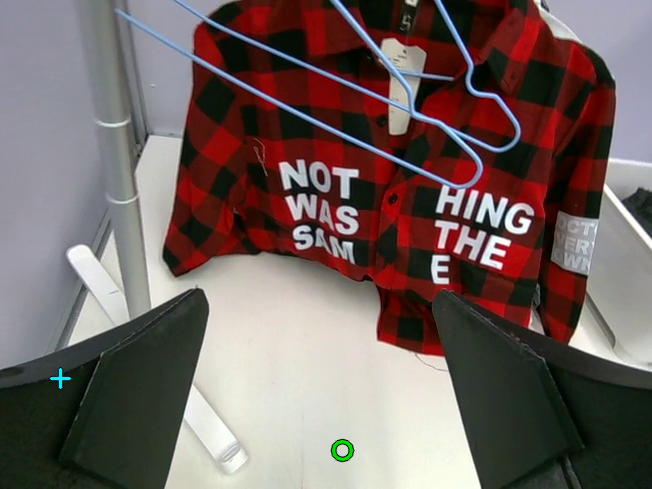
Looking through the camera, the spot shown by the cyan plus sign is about 2.7 inches away.
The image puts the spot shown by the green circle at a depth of 17.9 inches.
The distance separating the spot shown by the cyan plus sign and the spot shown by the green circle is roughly 17.5 inches.
